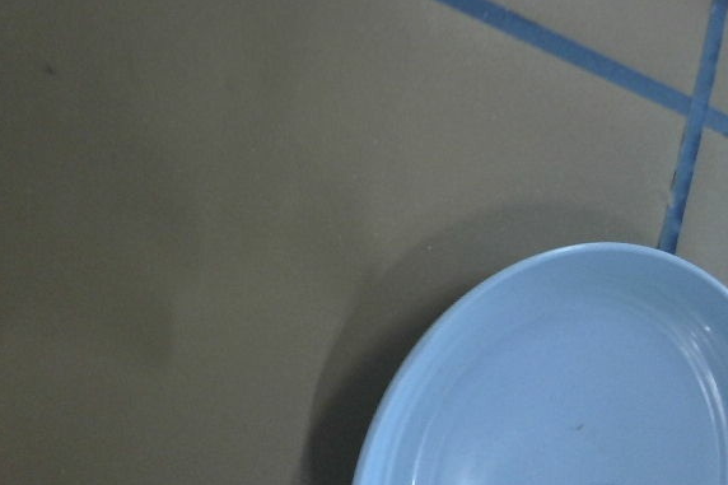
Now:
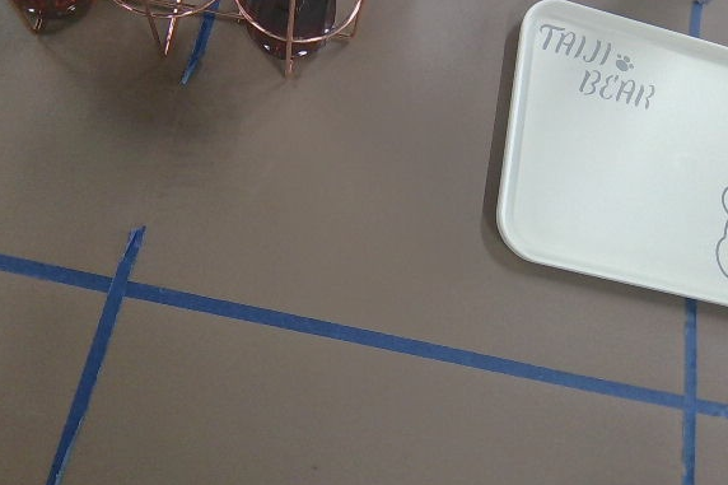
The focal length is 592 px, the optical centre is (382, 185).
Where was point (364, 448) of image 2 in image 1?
[152, 56]
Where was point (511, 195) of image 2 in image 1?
out of view
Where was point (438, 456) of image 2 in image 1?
[290, 98]
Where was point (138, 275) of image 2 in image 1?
out of view
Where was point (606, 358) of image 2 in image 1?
[592, 15]
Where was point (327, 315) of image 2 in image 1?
out of view
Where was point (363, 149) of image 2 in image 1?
out of view
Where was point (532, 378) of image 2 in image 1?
[472, 15]
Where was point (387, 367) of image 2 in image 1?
out of view
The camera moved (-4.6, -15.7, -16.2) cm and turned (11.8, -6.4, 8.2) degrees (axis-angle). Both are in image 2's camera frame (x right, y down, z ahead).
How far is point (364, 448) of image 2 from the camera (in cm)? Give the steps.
Match in image 1: (152, 56)
Lens distortion: small
With the camera's turn undone = (152, 56) rotated by (-11.8, 6.4, -8.2) degrees = (222, 209)
Disparity in y = 209 - 448 = -239 px
Pixels from centre = 209 - 185 = 24 px
Depth = (focal length × move down - pixels from centre × move ahead) / disparity = (592 × (-15.7) - 24 × (-16.2)) / (-239) = (-9294.4 - (-388.8)) / (-239) = -8905.6 / (-239) = 37.3 cm
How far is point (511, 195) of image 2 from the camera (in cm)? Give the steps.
Match in image 1: out of view, so can't triangulate
Depth ≈ 43.8 cm
